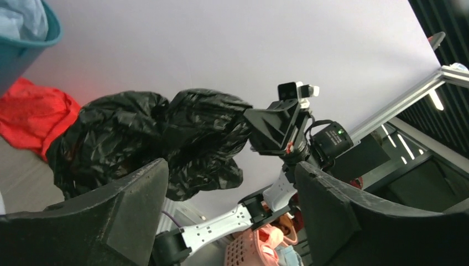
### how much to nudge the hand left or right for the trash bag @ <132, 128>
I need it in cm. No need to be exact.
Should be 12 cm left.

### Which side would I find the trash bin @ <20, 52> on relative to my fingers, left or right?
The trash bin @ <20, 52>? left.

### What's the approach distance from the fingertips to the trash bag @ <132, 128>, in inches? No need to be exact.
4 in or so.

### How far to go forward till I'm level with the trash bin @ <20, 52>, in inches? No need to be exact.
11 in.

